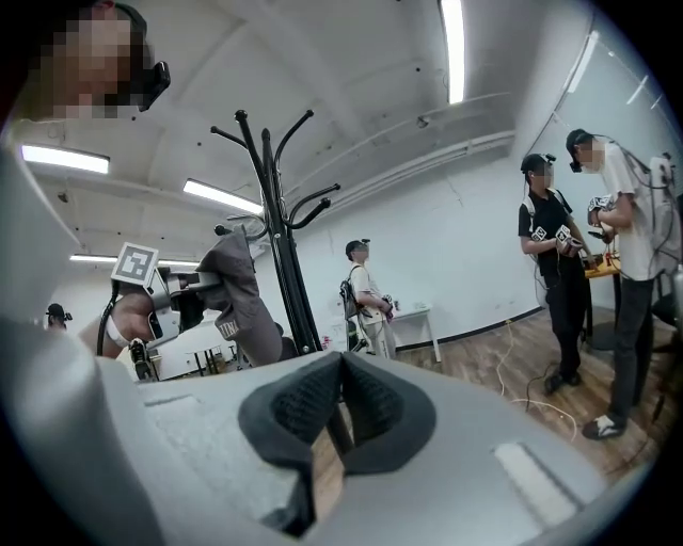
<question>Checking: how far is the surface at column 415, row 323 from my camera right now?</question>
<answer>2.6 metres</answer>
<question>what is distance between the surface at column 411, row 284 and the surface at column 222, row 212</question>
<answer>4.1 metres</answer>
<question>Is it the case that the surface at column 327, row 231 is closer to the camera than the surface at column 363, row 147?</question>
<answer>no</answer>
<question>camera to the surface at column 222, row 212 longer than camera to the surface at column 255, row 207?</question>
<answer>yes</answer>
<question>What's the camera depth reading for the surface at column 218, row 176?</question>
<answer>2.3 metres</answer>
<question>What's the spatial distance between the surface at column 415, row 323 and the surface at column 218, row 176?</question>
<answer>4.5 metres</answer>
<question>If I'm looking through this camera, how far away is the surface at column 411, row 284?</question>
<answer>2.6 metres</answer>
